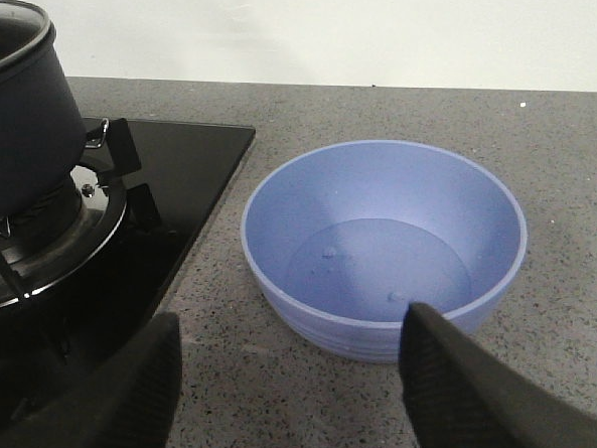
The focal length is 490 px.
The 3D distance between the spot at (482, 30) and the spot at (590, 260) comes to 25 cm.
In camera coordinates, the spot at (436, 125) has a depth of 46 cm.
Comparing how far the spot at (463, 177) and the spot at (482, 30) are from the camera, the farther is the spot at (482, 30).
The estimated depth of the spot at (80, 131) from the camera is 35 cm.
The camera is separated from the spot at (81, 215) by 38 cm.
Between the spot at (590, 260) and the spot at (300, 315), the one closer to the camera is the spot at (300, 315).
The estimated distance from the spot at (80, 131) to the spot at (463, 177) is 26 cm.
